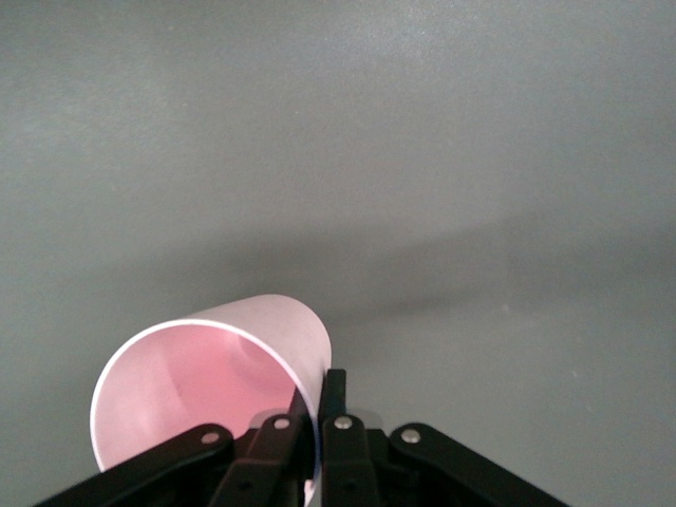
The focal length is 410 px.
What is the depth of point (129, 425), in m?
0.15
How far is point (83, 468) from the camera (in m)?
0.37
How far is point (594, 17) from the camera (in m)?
0.26
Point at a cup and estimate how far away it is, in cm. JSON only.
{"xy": [228, 364], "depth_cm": 21.4}
